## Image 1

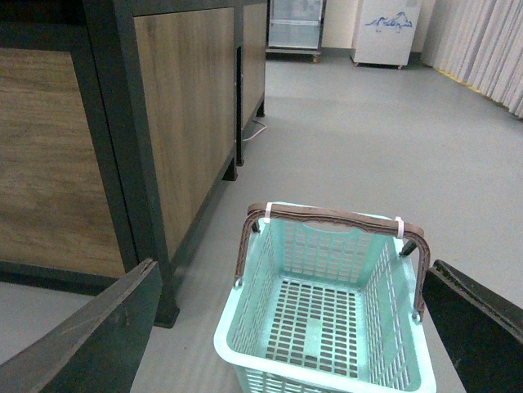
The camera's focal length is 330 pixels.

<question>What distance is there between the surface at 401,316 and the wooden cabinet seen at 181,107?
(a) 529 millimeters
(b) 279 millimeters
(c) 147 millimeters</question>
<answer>(a)</answer>
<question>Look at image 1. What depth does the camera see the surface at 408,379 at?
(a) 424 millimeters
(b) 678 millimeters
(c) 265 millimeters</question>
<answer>(a)</answer>
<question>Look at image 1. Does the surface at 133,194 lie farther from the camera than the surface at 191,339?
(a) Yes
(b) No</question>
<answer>(b)</answer>
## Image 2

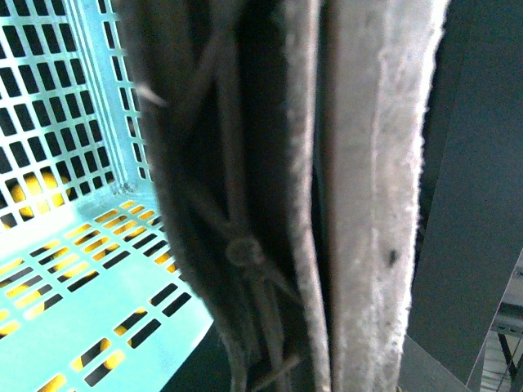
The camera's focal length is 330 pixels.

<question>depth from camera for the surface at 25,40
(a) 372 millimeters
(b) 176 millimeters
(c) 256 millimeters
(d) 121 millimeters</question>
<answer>(c)</answer>
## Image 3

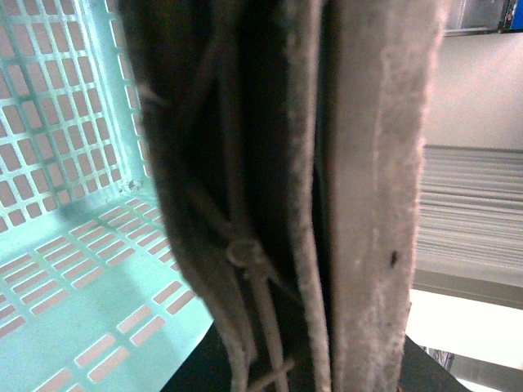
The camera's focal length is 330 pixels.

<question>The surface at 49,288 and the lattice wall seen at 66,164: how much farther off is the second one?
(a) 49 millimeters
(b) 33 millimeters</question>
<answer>(a)</answer>
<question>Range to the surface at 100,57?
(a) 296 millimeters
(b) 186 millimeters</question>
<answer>(a)</answer>
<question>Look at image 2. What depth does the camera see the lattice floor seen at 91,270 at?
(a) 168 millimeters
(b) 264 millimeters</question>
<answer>(b)</answer>
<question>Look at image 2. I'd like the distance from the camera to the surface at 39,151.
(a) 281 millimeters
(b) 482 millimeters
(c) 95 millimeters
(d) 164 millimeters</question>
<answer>(a)</answer>
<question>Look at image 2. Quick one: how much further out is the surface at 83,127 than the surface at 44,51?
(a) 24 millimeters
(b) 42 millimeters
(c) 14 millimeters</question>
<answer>(b)</answer>
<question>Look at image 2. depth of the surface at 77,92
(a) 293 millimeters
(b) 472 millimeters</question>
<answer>(a)</answer>
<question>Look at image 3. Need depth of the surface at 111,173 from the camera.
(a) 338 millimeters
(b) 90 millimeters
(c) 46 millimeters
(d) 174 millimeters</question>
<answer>(a)</answer>
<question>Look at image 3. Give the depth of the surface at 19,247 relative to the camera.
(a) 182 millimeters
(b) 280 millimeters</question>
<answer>(b)</answer>
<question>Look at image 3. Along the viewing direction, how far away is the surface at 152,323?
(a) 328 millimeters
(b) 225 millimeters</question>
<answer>(b)</answer>
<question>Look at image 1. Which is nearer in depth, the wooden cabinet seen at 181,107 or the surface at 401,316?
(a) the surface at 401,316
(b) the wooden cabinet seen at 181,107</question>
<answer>(a)</answer>
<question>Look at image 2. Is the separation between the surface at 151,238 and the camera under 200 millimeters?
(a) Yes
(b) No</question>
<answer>(b)</answer>
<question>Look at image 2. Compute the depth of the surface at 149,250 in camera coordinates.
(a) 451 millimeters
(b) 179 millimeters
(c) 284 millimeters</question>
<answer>(c)</answer>
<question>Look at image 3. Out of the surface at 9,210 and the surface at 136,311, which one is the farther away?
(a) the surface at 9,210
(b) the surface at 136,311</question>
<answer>(a)</answer>
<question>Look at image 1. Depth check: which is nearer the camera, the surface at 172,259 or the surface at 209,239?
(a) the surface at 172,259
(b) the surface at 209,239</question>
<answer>(a)</answer>
